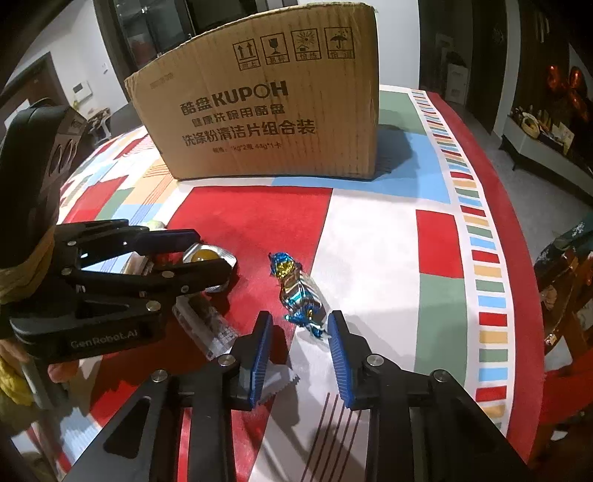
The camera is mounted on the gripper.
Find the depth of the point at [366, 332].
Answer: 12.2 centimetres
Is it the case that the point at [265, 348] lies farther from the camera than the point at [348, 313]? (yes/no)
Answer: no
ok so the point at [387, 217] and the point at [298, 395], which one is further away from the camera in this shot
Answer: the point at [387, 217]
between the point at [369, 367] and the point at [182, 148] which is further from camera
Answer: the point at [182, 148]
Quick check: how far is the point at [369, 367] from the point at [298, 395]?
Answer: 5.5 centimetres
Between the point at [348, 313] and the point at [366, 332], what's the distance?
Answer: 1.6 centimetres
